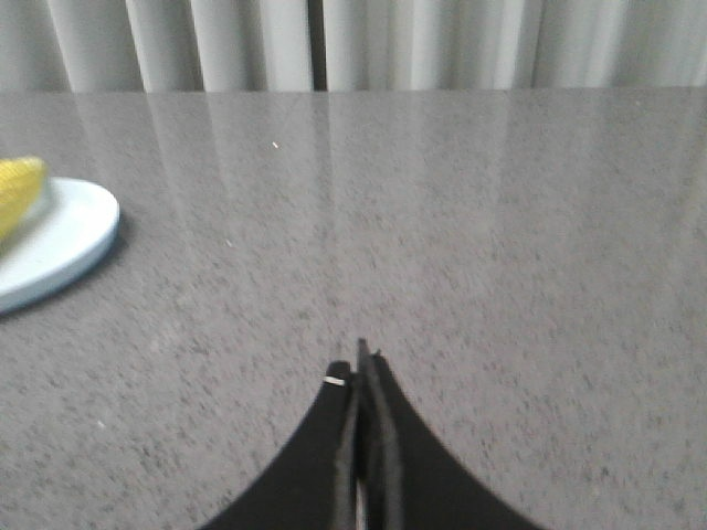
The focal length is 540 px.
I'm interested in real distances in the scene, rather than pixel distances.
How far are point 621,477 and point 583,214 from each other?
239 mm

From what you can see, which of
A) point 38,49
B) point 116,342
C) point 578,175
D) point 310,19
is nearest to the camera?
point 116,342

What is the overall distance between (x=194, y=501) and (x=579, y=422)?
17.4 cm

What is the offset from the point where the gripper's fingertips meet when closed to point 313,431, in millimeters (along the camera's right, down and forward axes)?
(-9, -4, -32)

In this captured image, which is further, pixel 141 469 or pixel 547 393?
pixel 547 393

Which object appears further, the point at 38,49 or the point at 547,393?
the point at 38,49

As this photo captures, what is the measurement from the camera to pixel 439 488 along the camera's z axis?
0.068m

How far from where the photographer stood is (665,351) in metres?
0.291

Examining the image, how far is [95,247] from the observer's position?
37.7 centimetres

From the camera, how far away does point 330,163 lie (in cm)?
52.7

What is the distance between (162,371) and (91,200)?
0.218 metres

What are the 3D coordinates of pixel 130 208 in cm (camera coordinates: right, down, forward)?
(-18.2, -3.7, 45.5)

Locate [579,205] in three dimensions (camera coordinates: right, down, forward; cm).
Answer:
(18.2, -3.7, 43.5)

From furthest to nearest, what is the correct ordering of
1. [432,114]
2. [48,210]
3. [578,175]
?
[432,114] → [578,175] → [48,210]

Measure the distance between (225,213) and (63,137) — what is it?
0.959 ft

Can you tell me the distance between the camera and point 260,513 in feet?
0.210

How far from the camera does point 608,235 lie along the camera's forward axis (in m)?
0.393

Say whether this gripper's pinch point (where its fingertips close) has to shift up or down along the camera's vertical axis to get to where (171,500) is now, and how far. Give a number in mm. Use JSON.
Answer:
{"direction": "down", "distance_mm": 71}

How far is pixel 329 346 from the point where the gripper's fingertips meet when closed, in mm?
188

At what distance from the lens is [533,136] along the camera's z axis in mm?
571

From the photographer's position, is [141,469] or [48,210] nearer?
[141,469]

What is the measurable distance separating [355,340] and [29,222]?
29.6 centimetres

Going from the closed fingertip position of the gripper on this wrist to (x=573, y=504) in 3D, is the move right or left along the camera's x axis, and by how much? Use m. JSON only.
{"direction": "right", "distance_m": 0.087}

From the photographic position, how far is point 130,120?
0.654 meters

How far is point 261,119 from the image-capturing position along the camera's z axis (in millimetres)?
645

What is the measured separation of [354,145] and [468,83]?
27.3cm

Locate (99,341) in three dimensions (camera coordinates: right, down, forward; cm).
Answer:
(-14.2, 5.1, 31.2)
